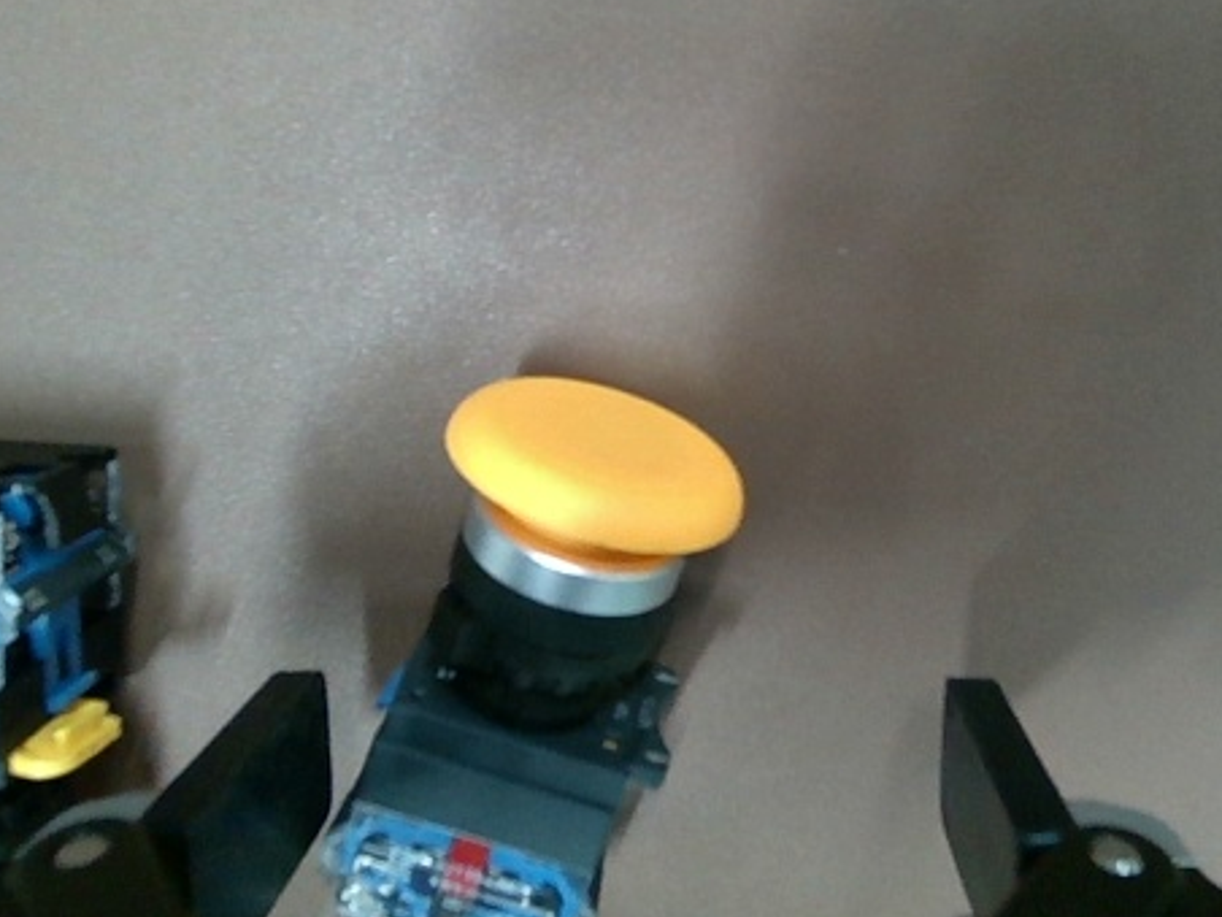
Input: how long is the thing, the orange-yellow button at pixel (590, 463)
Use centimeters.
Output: Roughly 3.7 cm at its longest.
